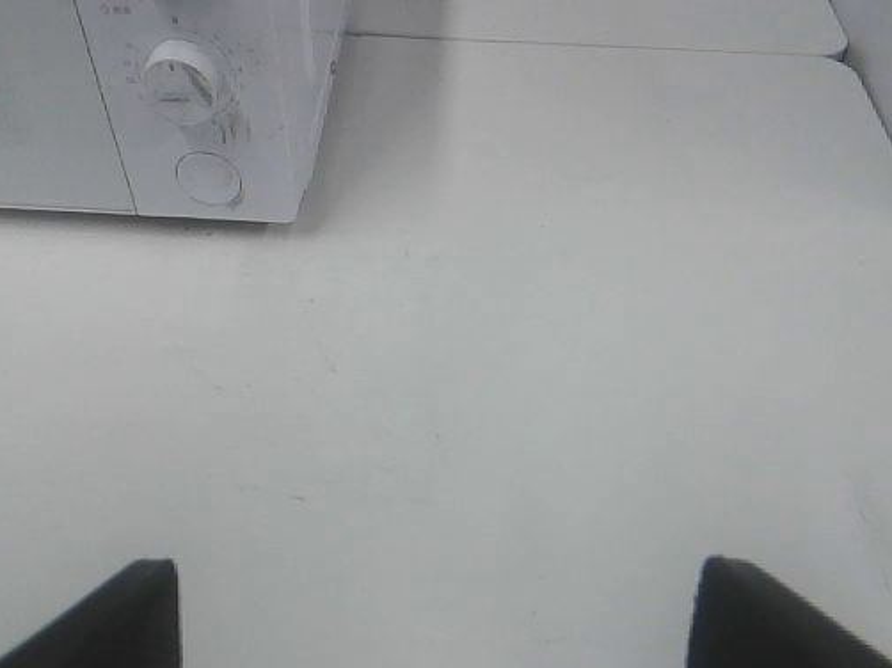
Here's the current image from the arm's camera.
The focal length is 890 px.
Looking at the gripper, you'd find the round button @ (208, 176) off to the left in this shot.
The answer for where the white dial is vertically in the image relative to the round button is up.
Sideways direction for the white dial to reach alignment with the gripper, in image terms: right.
